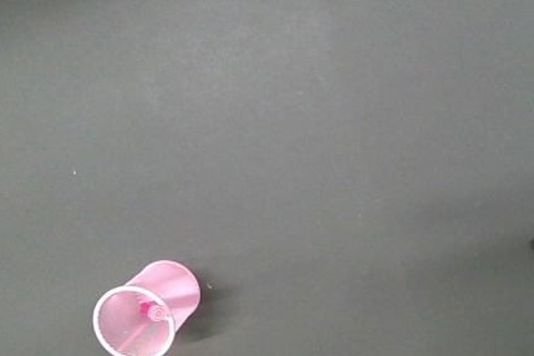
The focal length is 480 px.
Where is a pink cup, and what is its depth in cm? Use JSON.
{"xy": [140, 315], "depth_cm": 57.4}
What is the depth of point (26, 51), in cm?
54.9
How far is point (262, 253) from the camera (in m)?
0.590
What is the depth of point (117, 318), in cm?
54.4
